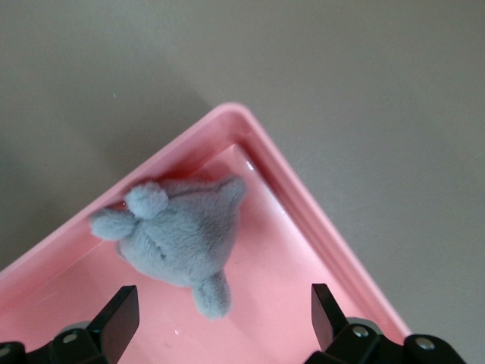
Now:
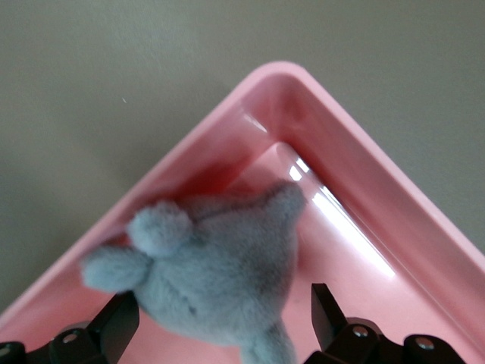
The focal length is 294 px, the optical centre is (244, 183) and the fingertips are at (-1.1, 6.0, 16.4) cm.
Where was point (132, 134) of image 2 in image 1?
[120, 124]
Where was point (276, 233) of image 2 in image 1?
[224, 210]
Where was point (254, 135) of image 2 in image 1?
[216, 140]
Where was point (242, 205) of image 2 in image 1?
[203, 189]
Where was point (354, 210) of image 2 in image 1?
[284, 199]
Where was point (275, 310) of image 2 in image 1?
[219, 262]
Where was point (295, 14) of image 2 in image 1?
[258, 46]
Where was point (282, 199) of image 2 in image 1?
[231, 187]
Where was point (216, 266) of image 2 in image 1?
[182, 228]
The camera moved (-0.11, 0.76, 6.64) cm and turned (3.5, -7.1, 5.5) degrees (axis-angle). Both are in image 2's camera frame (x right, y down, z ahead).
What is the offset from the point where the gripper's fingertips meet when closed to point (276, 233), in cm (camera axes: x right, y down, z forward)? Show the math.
Same point in image 1: (224, 210)
Lens distortion: small
Without the rotation = (224, 210) rotated by (-3.5, 7.1, -5.5) degrees = (264, 228)
Parallax in x = 264 - 276 = -12 px
Pixels from centre = 264 - 244 = 20 px
Depth = (focal length * move right - pixels from centre * move ahead) / parallax = (294 * (-0.11) - 20 * 6.64) / (-12) = (-32.34 - 132.8) / (-12) = -165.14 / (-12) = 13.8 cm
Right of the camera = (x - centre x) * depth / focal length = (276 - 244) * 13.8 / 294 = 1.5 cm
Down from the camera = (y - centre y) * depth / focal length = (233 - 183) * 13.8 / 294 = 2.3 cm
From the fingertips = (right, down, depth) - fingertips = (1.5, 2.3, 13.8) - (-1.1, 6.0, 16.4) = (2.6, -3.7, -2.6) cm
Between the fingers? no
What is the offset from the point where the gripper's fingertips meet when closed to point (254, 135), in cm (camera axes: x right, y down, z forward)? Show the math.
Same point in image 1: (216, 140)
Lens distortion: small
Without the rotation = (216, 140) rotated by (-3.5, 7.1, -5.5) degrees = (249, 159)
Parallax in y = 159 - 135 = 24 px
Pixels from centre = 159 - 183 = -24 px
Depth = (focal length * move down - pixels from centre * move ahead) / parallax = (294 * 0.76 - (-24) * 6.64) / 24 = (223.44 - (-159.36)) / 24 = 382.8 / 24 = 16.0 cm
Right of the camera = (x - centre x) * depth / focal length = (254 - 244) * 16.0 / 294 = 0.5 cm
Down from the camera = (y - centre y) * depth / focal length = (135 - 183) * 16.0 / 294 = -2.6 cm
From the fingertips = (right, down, depth) - fingertips = (0.5, -2.6, 16.0) - (-1.1, 6.0, 16.4) = (1.6, -8.6, -0.4) cm
Between the fingers? no
